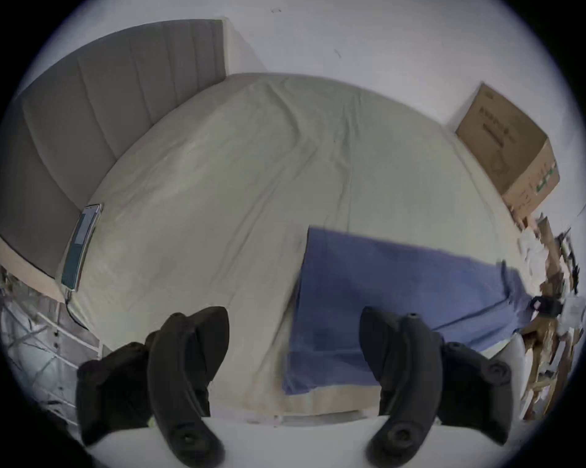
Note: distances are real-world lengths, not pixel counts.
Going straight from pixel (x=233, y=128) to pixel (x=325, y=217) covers 292 mm.
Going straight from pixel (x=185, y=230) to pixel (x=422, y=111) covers 1223 mm.
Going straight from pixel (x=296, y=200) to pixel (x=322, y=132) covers 204 mm.
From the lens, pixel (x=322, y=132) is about 337 mm away.
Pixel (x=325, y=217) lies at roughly 234 mm from the camera.
